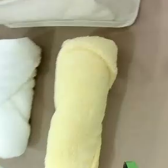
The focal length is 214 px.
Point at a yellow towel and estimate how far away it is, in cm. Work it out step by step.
Pixel: (79, 114)
Endpoints: (55, 111), (104, 117)
Size in pixels = √((104 − 55)² + (117 − 111)²) = 49 px
Real size ≈ 6.6 cm
Distance = focal length × real size ÷ size in pixels = 214 × 6.6 ÷ 49 = 28.8 cm
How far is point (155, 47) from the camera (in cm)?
26.1
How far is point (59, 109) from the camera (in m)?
0.280
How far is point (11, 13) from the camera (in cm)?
28.2
